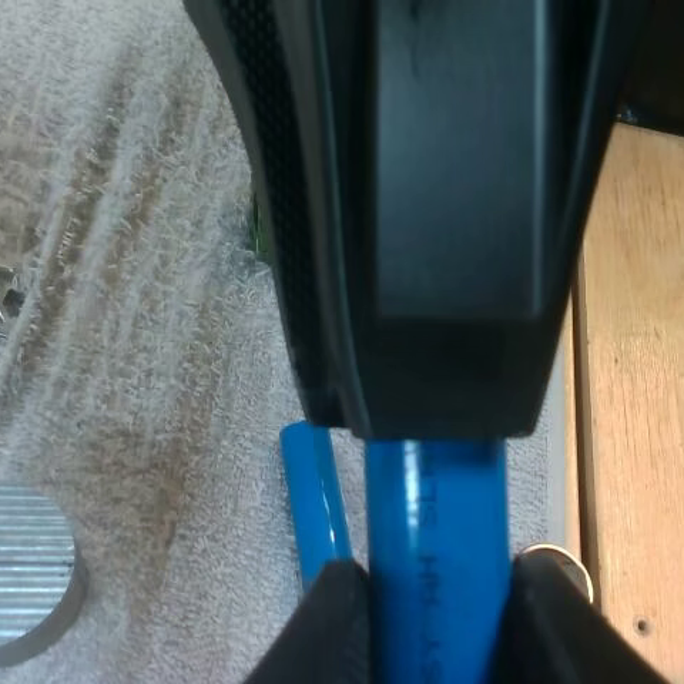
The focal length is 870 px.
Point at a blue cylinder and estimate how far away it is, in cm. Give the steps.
Location: (432, 570)
Endpoints: (370, 564), (509, 558)
Span in pixels = √((509 − 370)² + (564 − 558)²) = 139 px
True span ≈ 1.5 cm
Distance from the camera = focal length × true span / span in pixels = 870 × 1.5 / 139 = 9.4 cm
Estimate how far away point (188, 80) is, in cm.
38.8
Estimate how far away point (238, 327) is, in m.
0.34
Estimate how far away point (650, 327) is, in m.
0.38
